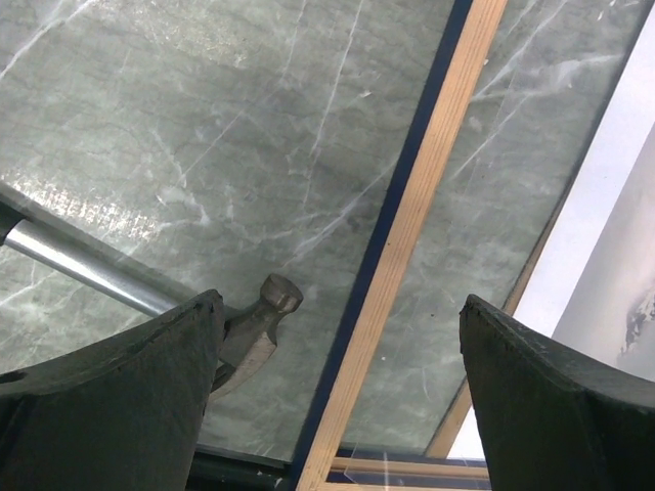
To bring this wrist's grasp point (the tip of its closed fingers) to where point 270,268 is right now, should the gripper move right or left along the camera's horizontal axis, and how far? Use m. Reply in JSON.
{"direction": "left", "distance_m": 0.033}

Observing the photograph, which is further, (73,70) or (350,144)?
(350,144)

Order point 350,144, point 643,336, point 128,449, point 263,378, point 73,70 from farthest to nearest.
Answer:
point 643,336
point 263,378
point 350,144
point 73,70
point 128,449

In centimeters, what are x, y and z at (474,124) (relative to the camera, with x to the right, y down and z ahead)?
(7.4, -6.1, 21.8)

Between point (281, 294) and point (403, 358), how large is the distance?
0.09 m

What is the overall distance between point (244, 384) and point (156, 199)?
0.11 m

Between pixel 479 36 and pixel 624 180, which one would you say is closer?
pixel 479 36

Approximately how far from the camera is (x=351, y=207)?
21.8cm

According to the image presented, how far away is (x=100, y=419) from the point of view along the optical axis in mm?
81

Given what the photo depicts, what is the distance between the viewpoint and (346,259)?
22.7cm

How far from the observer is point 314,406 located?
25.0 cm

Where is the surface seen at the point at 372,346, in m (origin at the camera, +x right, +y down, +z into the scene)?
(0.023, 0.052, 0.228)

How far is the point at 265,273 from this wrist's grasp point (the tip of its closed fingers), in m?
0.08

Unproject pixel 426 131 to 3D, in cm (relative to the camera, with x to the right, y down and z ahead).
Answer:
(4.6, -5.3, 20.3)

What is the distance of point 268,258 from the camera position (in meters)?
0.22

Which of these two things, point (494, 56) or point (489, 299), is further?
point (489, 299)

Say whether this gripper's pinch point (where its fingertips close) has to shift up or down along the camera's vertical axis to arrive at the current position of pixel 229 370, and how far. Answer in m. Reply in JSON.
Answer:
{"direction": "down", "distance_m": 0.041}

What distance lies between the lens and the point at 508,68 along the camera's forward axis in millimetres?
212

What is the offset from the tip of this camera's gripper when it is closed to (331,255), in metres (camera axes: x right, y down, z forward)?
(-0.003, -0.013, 0.075)

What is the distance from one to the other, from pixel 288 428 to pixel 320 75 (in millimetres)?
189

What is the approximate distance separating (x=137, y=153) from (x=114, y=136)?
11mm

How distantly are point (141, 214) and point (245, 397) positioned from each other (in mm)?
110

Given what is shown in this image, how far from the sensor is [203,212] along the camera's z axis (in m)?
0.20

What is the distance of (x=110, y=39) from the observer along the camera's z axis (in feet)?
0.58

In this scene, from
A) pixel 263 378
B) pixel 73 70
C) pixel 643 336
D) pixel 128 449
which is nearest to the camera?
pixel 128 449

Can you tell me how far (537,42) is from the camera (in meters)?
0.21

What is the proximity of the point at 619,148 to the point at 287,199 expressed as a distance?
0.19 meters
